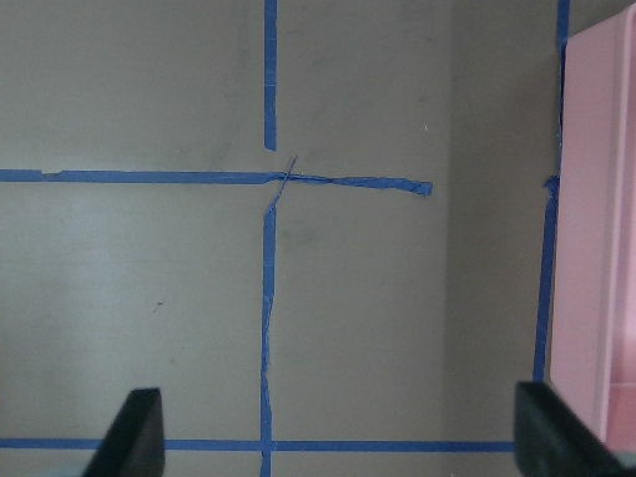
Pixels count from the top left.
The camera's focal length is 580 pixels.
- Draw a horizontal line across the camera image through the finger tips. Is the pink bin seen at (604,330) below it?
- No.
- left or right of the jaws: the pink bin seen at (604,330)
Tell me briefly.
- The pink bin seen at (604,330)? right.
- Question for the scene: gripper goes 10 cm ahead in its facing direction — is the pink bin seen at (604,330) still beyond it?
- yes
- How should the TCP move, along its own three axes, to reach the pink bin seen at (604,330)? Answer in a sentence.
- Shift 20.3 cm to the right, 6.5 cm down and 23.7 cm forward.
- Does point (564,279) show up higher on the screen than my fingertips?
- Yes.
